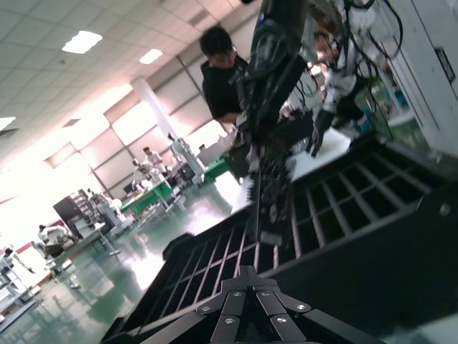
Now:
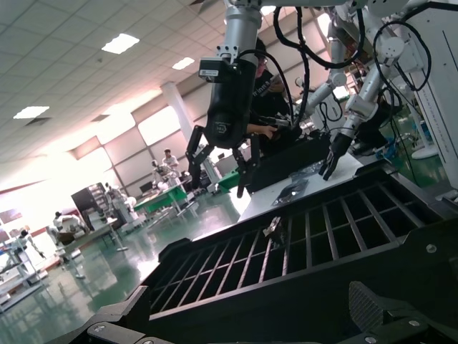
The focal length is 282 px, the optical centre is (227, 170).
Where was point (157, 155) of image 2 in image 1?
[136, 153]
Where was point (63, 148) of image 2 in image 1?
[36, 158]
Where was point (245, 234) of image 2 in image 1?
[247, 221]
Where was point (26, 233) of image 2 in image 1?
[10, 251]
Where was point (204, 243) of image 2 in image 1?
[207, 235]
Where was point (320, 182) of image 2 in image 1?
[309, 160]
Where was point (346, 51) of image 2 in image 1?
[317, 27]
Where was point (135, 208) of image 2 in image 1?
[122, 210]
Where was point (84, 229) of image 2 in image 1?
[72, 239]
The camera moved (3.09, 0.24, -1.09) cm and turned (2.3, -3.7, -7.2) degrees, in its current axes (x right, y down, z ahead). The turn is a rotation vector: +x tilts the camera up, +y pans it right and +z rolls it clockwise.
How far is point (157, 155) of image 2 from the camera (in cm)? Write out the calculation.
Match in image 1: (136, 153)
Lens distortion: small
Corrected for the turn = (136, 153) rotated by (-2.3, 3.7, 7.2) degrees = (158, 155)
Disparity in x = 158 − 157 = 1 px, too small to triangulate
Depth by eye ≈ 791.6 cm
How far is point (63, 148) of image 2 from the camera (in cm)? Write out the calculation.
Match in image 1: (36, 158)
Lens distortion: small
Corrected for the turn = (36, 158) rotated by (-2.3, 3.7, 7.2) degrees = (64, 148)
Disparity in x = 64 − 63 = 1 px, too small to triangulate
Depth by eye ≈ 787.3 cm
